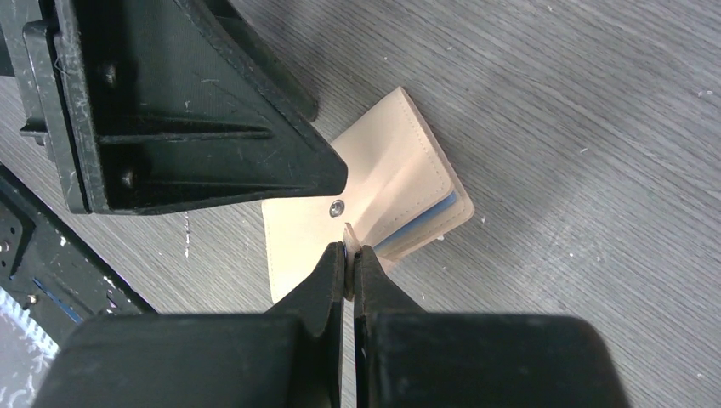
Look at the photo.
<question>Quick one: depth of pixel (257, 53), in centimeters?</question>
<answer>18.3</answer>
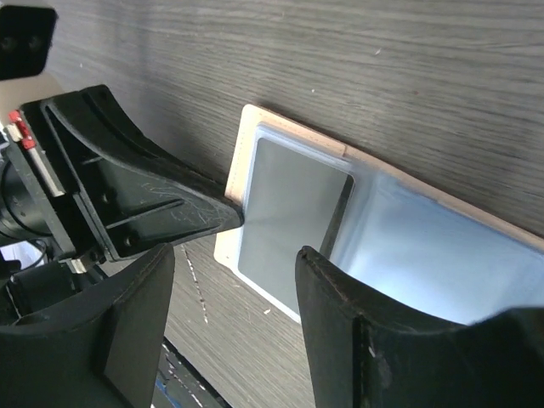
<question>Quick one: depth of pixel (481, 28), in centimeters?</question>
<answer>12.5</answer>
